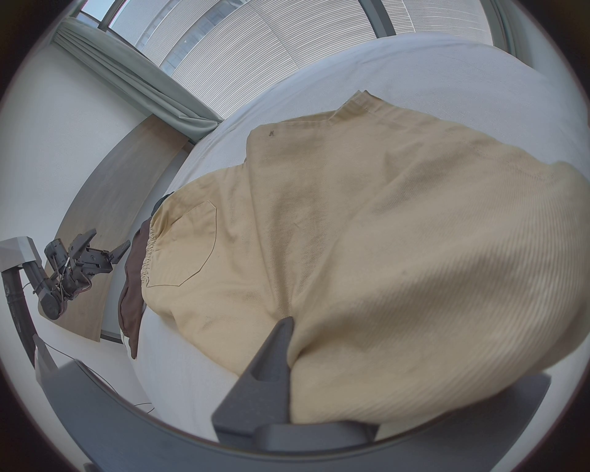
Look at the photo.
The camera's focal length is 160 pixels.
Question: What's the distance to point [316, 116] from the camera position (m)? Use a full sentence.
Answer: The depth of point [316, 116] is 0.166 m.

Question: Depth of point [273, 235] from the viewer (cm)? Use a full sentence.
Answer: Point [273, 235] sits 11.6 cm from the camera.

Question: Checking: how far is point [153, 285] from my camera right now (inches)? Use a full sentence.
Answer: Relative to the camera, point [153, 285] sits at a depth of 7.7 in.

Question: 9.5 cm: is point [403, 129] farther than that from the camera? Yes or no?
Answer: yes

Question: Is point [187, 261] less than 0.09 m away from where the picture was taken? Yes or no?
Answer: no

